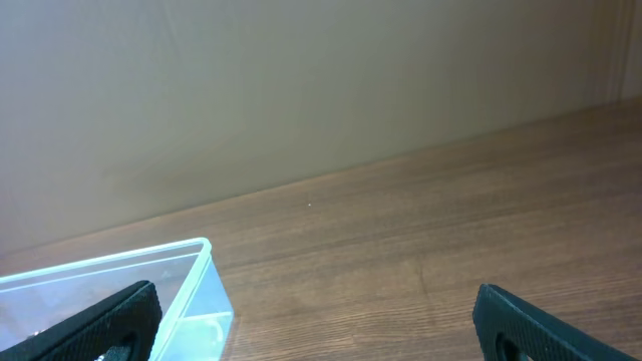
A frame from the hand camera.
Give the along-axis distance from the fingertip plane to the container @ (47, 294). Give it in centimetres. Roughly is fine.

20

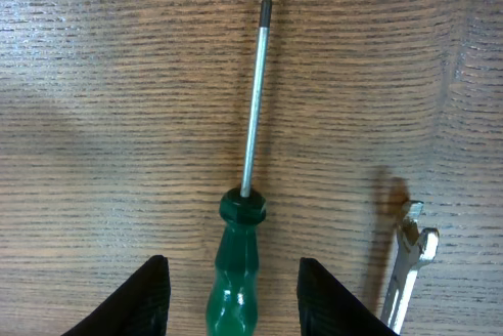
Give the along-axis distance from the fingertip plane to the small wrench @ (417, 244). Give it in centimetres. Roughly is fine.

1

